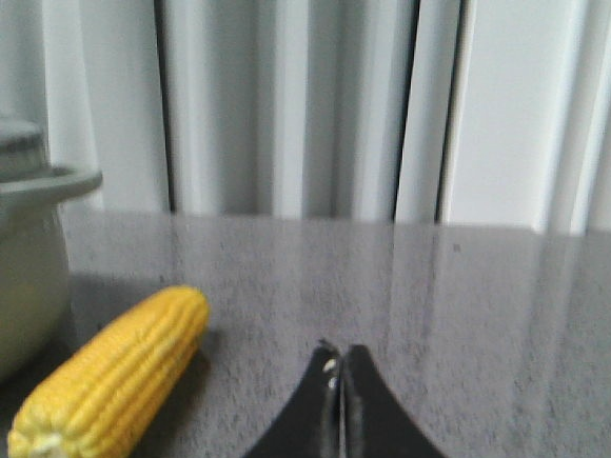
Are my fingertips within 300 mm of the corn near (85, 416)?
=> Yep
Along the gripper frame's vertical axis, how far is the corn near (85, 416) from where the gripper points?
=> 71 mm down
